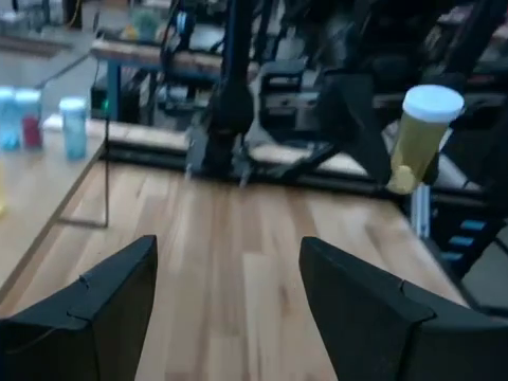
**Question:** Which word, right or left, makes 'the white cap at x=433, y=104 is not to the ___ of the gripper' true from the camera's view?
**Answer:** left

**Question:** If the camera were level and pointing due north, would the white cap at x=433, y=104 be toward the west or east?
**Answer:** east

